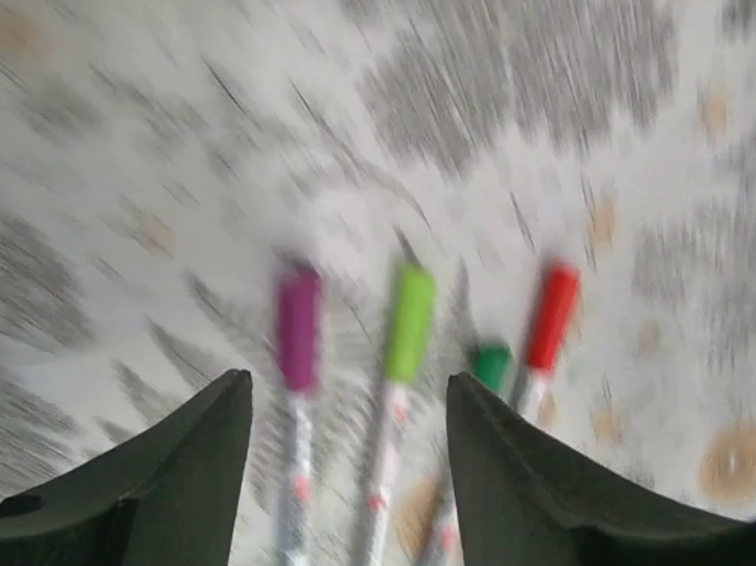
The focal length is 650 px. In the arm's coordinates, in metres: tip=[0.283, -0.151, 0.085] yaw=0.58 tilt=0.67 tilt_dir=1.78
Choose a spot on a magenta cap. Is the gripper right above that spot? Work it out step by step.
Magenta cap: pixel (301, 287)
Where the gripper would land: (292, 306)
Offset right in the image ≈ 0.003 m
Offset up in the image ≈ 0.006 m
Image right, in the arm's axes = (cos(yaw), sin(yaw)) = (cos(0.58), sin(0.58)) = (0.836, 0.548)
Image up, in the arm's axes = (-sin(yaw), cos(yaw)) = (-0.548, 0.836)
Move = offset right × image right + offset up × image up = 0.003 × (0.836, 0.548) + 0.006 × (-0.548, 0.836) = (-0.001, 0.007) m
New position = tip + move = (0.283, -0.151) + (-0.001, 0.007) = (0.282, -0.144) m
Length of the move = √((-0.001)² + 0.007²) = 0.007 m
Lined up (within 0.02 m)? 0.007 < 0.02, so yes
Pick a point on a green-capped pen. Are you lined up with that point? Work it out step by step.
Green-capped pen: pixel (415, 293)
Where the gripper would land: (292, 306)
Offset right in the image ≈ 0.042 m
Offset up in the image ≈ 0.002 m
Image right, in the arm's axes = (cos(yaw), sin(yaw)) = (cos(0.58), sin(0.58)) = (0.836, 0.548)
Image up, in the arm's axes = (-sin(yaw), cos(yaw)) = (-0.548, 0.836)
Move = offset right × image right + offset up × image up = 0.042 × (0.836, 0.548) + 0.002 × (-0.548, 0.836) = (0.034, 0.025) m
New position = tip + move = (0.283, -0.151) + (0.034, 0.025) = (0.317, -0.126) m
Length of the move = √(0.034² + 0.025²) = 0.042 m
Lined up (within 0.02 m)? 0.042 ≥ 0.02, so no
